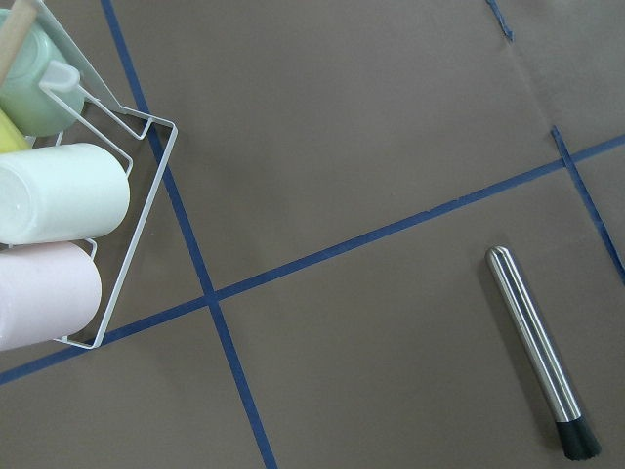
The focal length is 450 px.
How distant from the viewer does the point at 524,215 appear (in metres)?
0.472

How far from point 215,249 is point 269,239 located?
5.3 cm

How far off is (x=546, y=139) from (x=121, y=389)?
1.632ft

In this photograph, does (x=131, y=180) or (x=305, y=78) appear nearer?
(x=131, y=180)

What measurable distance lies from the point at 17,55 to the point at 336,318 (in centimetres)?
32.9

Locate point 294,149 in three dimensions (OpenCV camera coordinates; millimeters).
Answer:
(-19, -90, 467)

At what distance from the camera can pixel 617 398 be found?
447mm

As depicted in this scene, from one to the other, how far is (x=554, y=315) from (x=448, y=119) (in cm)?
22.8

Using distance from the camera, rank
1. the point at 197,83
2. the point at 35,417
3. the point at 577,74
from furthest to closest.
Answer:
the point at 577,74 → the point at 197,83 → the point at 35,417

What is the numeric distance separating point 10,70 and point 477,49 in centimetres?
44.2

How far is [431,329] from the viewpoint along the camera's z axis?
446mm

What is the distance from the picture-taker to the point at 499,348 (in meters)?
0.447

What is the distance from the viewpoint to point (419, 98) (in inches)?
19.12

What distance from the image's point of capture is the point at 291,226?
454 millimetres

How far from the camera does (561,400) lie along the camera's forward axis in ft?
1.402

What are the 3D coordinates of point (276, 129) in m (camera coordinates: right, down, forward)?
(-0.037, -0.111, 0.469)

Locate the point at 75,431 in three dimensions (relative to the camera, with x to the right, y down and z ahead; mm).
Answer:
(-214, 175, 409)

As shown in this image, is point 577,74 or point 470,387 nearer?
point 470,387

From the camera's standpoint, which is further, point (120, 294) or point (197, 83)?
point (197, 83)

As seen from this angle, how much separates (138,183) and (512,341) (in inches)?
15.81

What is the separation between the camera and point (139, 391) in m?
0.418

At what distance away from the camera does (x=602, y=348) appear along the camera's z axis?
45.4 centimetres

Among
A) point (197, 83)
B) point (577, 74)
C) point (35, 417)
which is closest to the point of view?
point (35, 417)
